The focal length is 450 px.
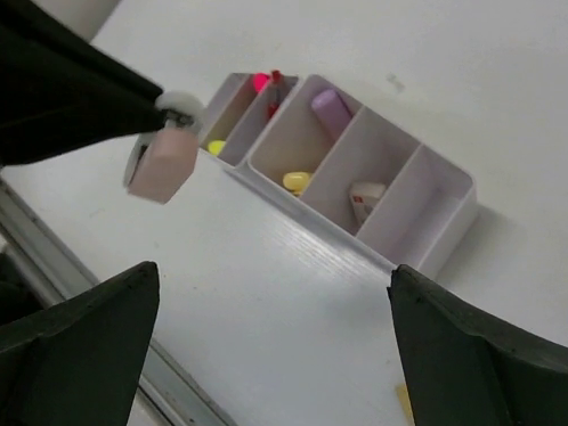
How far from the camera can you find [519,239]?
0.379m

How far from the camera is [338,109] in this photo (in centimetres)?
37.4

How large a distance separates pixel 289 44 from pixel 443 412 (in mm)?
541

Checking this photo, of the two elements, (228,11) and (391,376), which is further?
(228,11)

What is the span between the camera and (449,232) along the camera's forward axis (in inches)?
13.90

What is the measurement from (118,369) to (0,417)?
4.5 centimetres

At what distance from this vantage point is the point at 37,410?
79 mm

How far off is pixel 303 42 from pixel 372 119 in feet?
0.798

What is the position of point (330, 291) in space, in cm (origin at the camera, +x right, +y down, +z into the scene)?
(4.5, 7.6, 43.7)

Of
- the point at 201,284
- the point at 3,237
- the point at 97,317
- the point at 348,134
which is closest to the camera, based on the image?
the point at 97,317

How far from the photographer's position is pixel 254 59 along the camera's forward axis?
1.928 feet

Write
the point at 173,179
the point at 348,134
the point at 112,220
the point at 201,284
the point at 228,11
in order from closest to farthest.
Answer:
the point at 173,179
the point at 348,134
the point at 201,284
the point at 112,220
the point at 228,11

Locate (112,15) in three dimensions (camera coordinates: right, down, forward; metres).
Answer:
(-0.296, -0.342, 0.773)

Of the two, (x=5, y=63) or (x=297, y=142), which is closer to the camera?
(x=5, y=63)

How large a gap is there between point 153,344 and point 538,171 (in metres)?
0.433

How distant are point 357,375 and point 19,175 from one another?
631 millimetres

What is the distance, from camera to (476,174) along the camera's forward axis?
414 mm

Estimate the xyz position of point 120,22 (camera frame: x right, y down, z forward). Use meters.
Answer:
(-0.276, -0.322, 0.755)

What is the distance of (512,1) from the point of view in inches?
18.00

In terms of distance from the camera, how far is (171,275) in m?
0.528

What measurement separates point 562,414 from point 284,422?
40.1cm

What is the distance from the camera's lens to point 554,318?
34.9cm

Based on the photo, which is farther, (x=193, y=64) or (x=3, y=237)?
(x=3, y=237)
